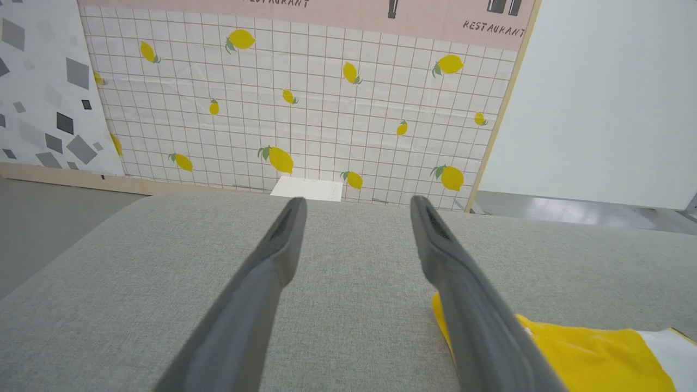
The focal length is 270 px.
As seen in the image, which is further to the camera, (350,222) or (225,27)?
(225,27)

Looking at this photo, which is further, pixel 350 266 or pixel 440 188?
pixel 440 188

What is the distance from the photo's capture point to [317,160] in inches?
35.75

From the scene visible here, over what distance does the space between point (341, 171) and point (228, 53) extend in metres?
0.49

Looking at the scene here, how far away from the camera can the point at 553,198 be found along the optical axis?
1.15 metres

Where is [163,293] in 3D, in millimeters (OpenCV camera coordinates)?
(-171, 99, 240)

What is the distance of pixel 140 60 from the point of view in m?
0.76

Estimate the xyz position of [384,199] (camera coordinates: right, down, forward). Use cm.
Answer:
(13.5, 4.6, 97.2)

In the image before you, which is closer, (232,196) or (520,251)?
(520,251)

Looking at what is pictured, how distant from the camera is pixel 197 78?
2.585 feet

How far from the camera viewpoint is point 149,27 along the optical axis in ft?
2.36

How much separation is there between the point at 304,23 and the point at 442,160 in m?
0.59

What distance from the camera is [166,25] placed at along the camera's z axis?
0.72 m

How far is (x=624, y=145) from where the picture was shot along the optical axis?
102.5 centimetres

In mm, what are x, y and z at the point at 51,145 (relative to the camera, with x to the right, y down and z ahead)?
(-1082, -152, 914)

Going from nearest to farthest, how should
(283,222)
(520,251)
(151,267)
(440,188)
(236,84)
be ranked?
(283,222) → (151,267) → (520,251) → (236,84) → (440,188)

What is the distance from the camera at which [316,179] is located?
944 millimetres

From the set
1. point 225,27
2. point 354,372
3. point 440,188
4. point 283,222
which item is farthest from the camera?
point 440,188

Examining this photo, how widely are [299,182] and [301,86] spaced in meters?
0.31

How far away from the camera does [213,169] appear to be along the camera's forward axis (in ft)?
3.08

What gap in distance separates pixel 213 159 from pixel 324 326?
85.5 cm

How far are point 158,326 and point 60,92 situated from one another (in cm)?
107.2

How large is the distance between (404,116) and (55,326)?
0.82 m
